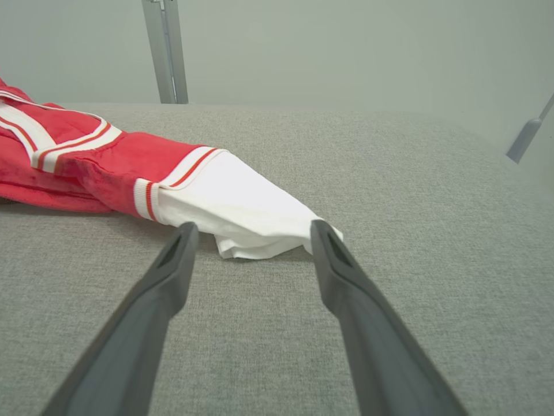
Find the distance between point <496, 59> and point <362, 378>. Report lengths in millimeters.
About 926mm
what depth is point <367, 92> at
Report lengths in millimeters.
About 755mm
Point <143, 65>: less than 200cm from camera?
Yes
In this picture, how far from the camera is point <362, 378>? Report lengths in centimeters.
About 6.6cm
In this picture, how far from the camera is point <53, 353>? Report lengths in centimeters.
About 13.7cm
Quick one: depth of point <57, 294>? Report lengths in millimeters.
About 157mm
